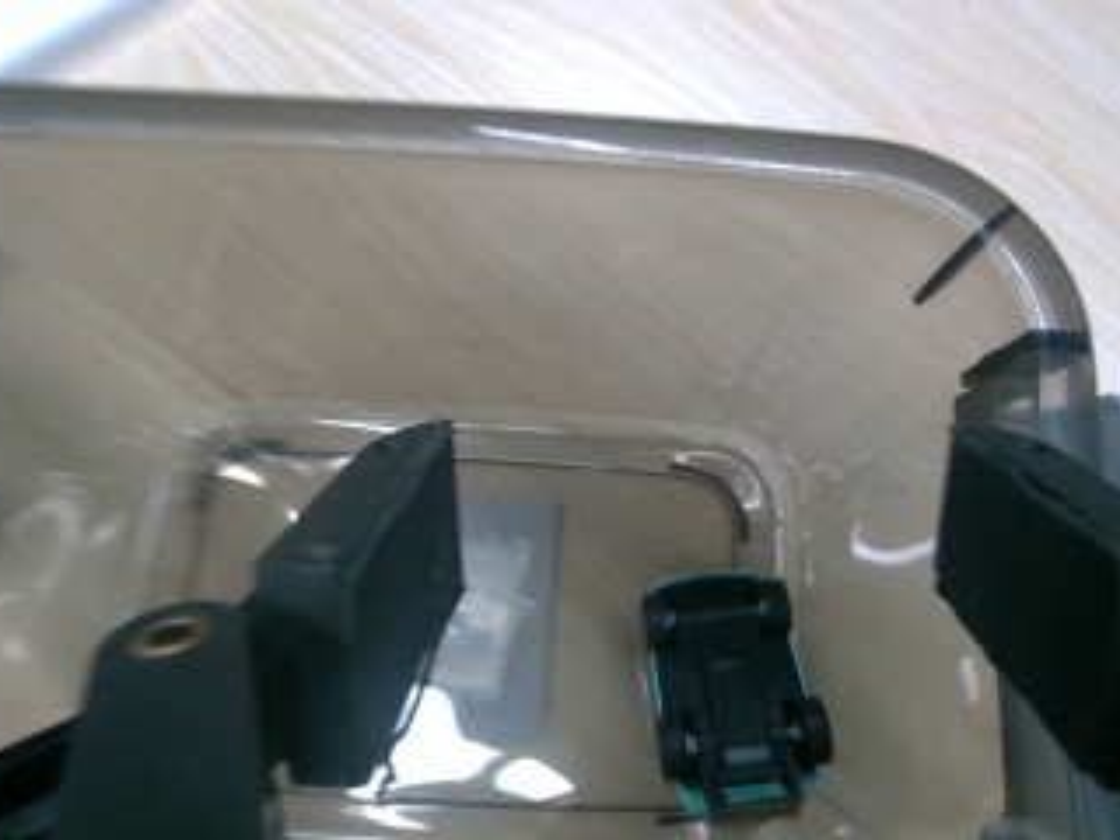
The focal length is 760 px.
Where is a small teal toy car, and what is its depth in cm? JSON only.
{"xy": [733, 691], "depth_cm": 18.8}
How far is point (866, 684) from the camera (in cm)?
23.0
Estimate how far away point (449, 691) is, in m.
0.225
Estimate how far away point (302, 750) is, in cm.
6.8
